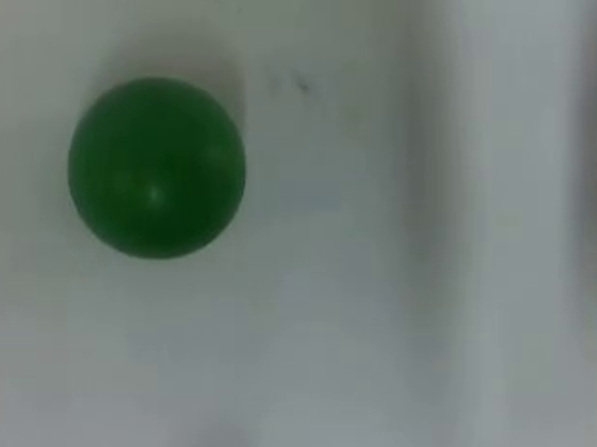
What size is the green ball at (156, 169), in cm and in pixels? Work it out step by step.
Physical size ≈ 4.3 cm
Edges: (156, 78), (156, 257)
Size in pixels = 257 - 78 = 179 px
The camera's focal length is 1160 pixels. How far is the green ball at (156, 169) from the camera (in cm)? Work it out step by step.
Distance = focal length * physical size / size in pixels = 1160 * 4.3 / 179 = 27.9 cm
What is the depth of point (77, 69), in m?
0.301
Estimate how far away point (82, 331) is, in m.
0.305
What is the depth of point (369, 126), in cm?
34.1
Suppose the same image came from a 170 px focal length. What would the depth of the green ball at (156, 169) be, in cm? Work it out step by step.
Distance = focal length * physical size / size in pixels = 170 * 4.3 / 179 = 4.1 cm
